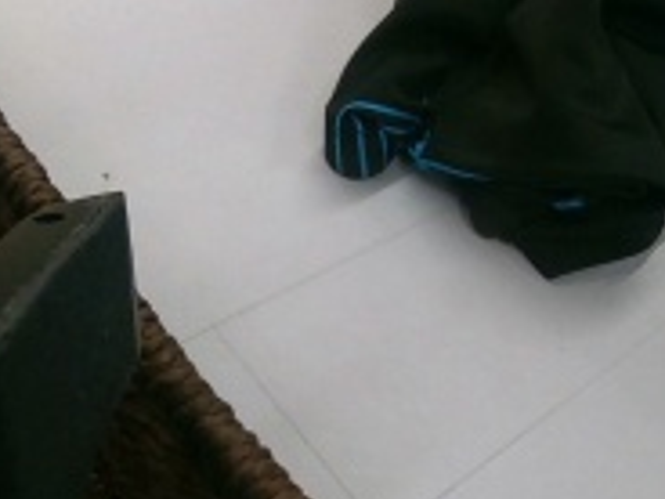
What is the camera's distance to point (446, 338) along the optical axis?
0.898ft

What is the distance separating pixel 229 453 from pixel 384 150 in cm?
23.0

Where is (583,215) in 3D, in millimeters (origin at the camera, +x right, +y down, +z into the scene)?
(95, -13, 293)

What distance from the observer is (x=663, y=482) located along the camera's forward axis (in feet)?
0.807

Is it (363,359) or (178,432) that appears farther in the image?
(363,359)

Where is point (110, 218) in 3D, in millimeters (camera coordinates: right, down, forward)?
(-27, -4, 96)

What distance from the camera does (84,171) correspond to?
11.99 inches

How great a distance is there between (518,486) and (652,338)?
91mm

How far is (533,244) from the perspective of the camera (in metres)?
0.302

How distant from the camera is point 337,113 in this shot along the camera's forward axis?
305 mm

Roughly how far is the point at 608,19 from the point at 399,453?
0.698 feet

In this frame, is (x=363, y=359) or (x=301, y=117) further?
(x=301, y=117)

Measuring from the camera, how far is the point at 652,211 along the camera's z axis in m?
0.291

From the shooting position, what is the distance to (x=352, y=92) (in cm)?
31.0

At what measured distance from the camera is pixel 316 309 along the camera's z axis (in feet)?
0.899

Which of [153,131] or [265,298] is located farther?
[153,131]

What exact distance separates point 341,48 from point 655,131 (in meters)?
0.158
